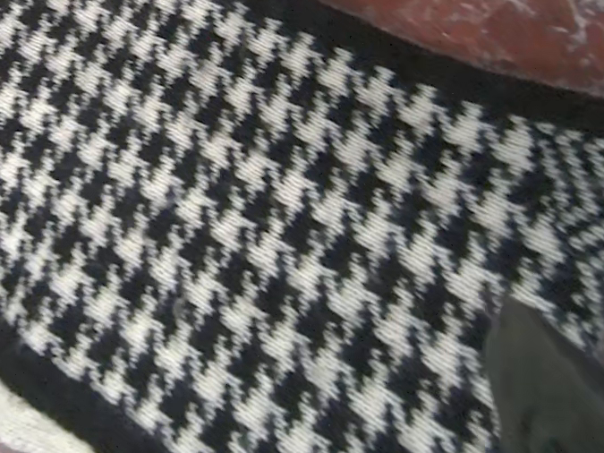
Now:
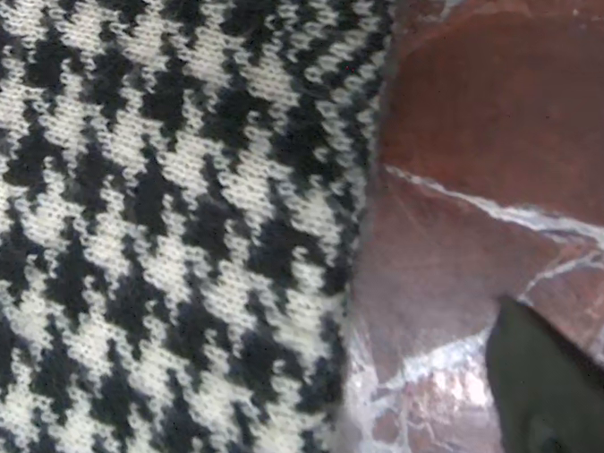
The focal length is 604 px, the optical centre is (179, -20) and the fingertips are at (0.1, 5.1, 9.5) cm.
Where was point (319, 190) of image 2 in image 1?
[573, 325]
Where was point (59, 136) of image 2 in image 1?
[366, 241]
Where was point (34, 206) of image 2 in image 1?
[339, 286]
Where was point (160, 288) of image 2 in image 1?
[435, 372]
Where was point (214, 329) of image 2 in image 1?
[479, 411]
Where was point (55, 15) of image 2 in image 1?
[375, 157]
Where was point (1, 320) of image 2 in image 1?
[297, 367]
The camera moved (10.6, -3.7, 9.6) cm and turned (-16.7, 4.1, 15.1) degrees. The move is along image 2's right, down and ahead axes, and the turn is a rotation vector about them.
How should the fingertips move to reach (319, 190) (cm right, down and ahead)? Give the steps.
In image 1: (573, 325)
Lens distortion: small
Without the rotation = (573, 325) rotated by (16.7, -4.1, -15.1) degrees = (528, 22)
Disparity in x = 528 − 319 = 209 px
Pixels from centre = 528 − 179 = 349 px
Depth = (focal length × move right − pixels from centre × move ahead) / disparity = (604 × 10.6 − 349 × 9.6) / 209 = (6402.4 − 3350.4) / 209 = 3052 / 209 = 14.6 cm
Right of the camera ≈ 3.4 cm
Down from the camera ≈ 4.7 cm
From the fingertips = (right, down, depth) − fingertips = (3.4, 4.7, 14.6) − (0.1, 5.1, 9.5) = (3.3, -0.4, 5.1) cm
Would the fingertips close on that exact spot? no
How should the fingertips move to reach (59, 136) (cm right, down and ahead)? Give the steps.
In image 1: (366, 241)
Lens distortion: small
Without the rotation = (366, 241) rotated by (16.7, -4.1, -15.1) degrees = (343, 3)
Disparity in x = 343 − 59 = 284 px
Pixels from centre = 343 − 179 = 164 px
Depth = (focal length × move right − pixels from centre × move ahead) / disparity = (604 × 10.6 − 164 × 9.6) / 284 = (6402.4 − 1574.4) / 284 = 4828 / 284 = 17.0 cm
Right of the camera ≈ -3.4 cm
Down from the camera ≈ 4.1 cm
From the fingertips = (right, down, depth) − fingertips = (-3.4, 4.1, 17.0) − (0.1, 5.1, 9.5) = (-3.5, -1.0, 7.5) cm
Would the fingertips close on that exact spot? no
